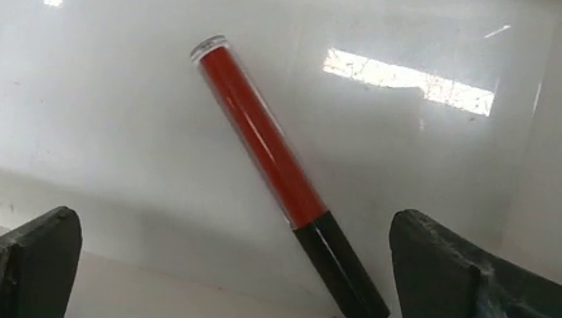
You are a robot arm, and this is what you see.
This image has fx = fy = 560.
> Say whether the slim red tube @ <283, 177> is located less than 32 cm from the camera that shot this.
yes
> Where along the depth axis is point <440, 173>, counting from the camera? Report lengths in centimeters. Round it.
~18 cm
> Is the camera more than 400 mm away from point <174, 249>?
no
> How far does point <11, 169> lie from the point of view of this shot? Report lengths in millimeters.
~199 mm
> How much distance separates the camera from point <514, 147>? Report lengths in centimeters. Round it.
~18 cm
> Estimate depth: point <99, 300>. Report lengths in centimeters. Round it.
~17 cm
